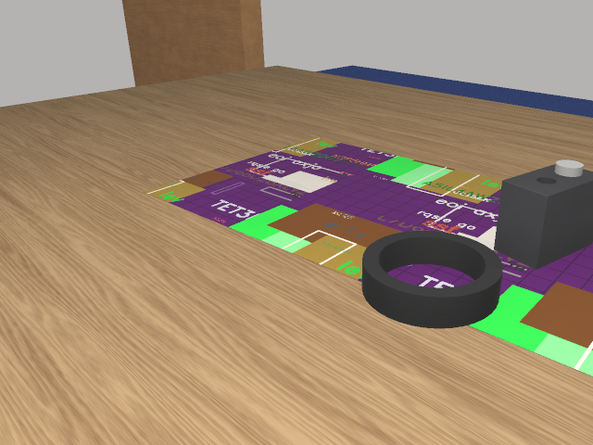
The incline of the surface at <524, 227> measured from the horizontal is 90 deg.
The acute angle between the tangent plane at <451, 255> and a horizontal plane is 90 deg.
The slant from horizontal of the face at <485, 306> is 90 deg.
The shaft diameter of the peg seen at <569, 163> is 0.021 metres.
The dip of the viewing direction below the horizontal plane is 24 deg.
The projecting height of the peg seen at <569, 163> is 0.007 metres.
